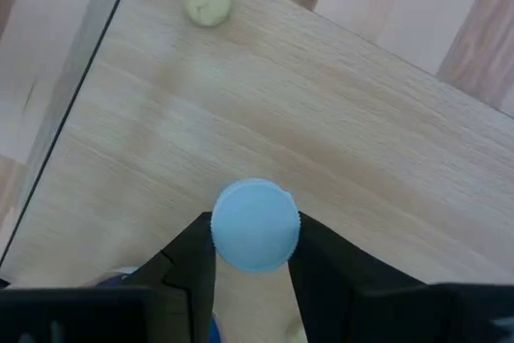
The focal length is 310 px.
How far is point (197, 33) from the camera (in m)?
0.153
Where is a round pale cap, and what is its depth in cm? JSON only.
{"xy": [255, 225], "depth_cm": 9.0}
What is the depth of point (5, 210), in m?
0.213
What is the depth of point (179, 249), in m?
0.076
